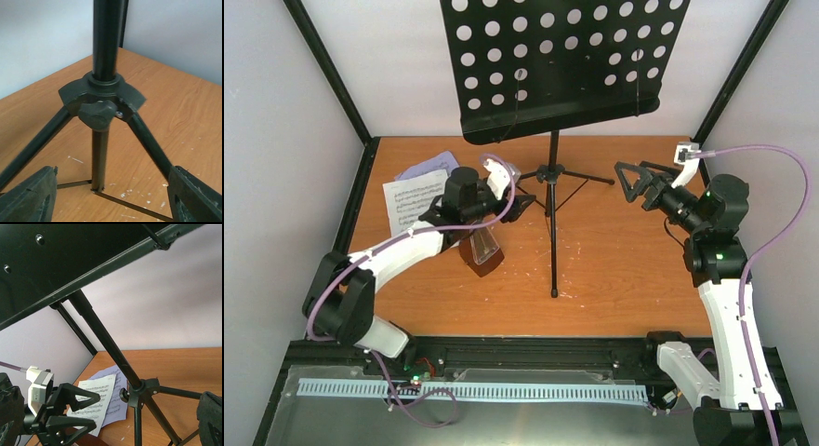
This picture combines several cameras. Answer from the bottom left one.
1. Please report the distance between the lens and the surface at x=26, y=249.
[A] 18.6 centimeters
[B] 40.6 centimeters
[A]
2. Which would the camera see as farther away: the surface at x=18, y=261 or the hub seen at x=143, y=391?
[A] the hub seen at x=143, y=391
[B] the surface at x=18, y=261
[A]
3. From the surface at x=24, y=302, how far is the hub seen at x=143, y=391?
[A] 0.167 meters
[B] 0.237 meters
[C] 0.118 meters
[B]
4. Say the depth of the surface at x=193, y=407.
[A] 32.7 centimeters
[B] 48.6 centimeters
[B]
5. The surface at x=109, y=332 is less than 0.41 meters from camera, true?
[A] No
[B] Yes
[A]
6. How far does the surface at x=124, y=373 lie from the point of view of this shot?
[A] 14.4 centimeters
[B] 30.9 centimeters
[B]
